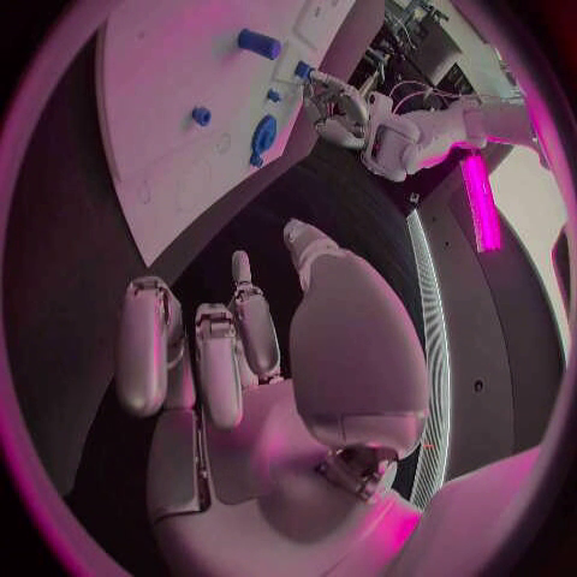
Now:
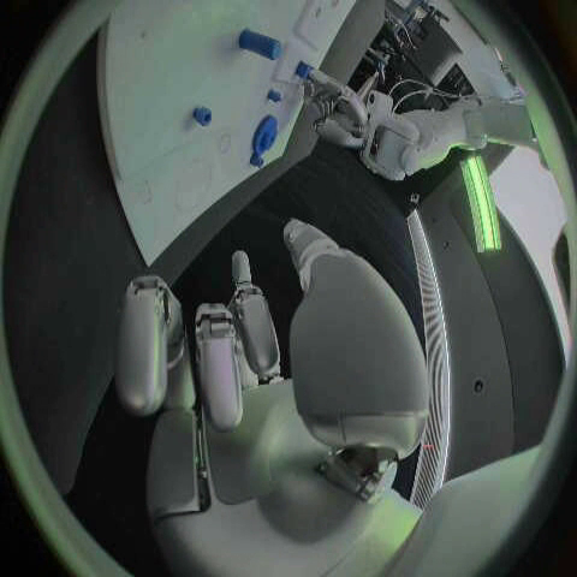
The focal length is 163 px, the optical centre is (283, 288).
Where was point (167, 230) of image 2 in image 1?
[167, 230]
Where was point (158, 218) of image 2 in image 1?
[157, 218]
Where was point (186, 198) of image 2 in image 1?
[186, 199]
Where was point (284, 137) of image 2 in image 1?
[284, 137]
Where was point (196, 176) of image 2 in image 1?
[196, 176]
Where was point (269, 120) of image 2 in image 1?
[269, 120]
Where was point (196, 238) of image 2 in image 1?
[196, 238]
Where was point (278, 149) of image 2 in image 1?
[278, 149]
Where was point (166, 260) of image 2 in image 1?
[166, 260]
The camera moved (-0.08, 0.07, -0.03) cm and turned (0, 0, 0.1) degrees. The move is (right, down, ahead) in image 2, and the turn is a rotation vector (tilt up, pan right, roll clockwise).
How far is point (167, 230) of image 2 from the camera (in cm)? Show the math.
Same point in image 1: (167, 230)
Lens distortion: too large to triangulate
Depth by eye ≈ 17.5 cm
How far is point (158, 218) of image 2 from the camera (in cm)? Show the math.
Same point in image 1: (157, 218)
Lens distortion: too large to triangulate
Depth by eye ≈ 14.7 cm
